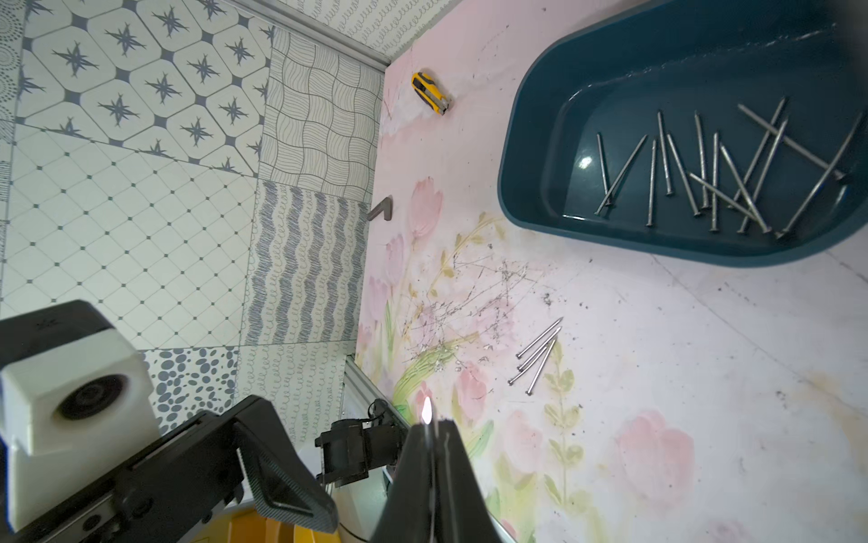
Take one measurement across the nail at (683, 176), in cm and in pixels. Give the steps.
True size ≈ 7.2 cm
Endpoints: (668, 133), (698, 216)
Size in the image = √((698 − 668)² + (216 − 133)²) = 88 px
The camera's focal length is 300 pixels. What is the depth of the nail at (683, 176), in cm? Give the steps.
Distance from the camera = focal length × true size / size in the image = 300 × 7.2 / 88 = 24.5 cm
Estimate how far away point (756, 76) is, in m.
0.22
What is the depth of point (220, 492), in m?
0.18
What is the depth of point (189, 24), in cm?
58.5
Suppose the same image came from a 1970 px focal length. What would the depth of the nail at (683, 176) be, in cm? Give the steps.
Distance from the camera = focal length × true size / size in the image = 1970 × 7.2 / 88 = 161.2 cm
